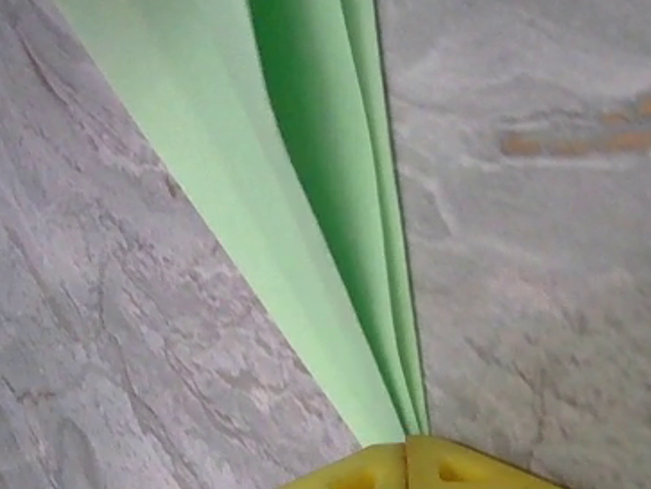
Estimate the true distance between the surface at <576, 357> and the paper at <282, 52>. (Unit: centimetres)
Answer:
5.4 centimeters
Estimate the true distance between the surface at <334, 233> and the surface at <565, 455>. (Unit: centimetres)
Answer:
4.0 centimeters
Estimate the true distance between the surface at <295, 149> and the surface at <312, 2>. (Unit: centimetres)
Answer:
2.0 centimeters
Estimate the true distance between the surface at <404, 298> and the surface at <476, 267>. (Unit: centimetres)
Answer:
1.3 centimeters
